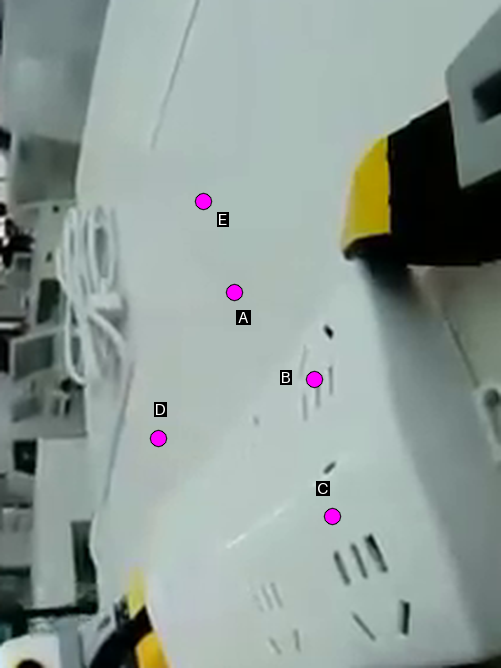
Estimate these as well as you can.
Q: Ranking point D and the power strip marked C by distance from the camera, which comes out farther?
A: point D
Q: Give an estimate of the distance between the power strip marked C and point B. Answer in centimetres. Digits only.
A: 3.3
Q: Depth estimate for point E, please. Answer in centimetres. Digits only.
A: 29.6
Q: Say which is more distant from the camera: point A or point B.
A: point A
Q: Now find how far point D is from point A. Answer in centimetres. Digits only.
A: 15.9
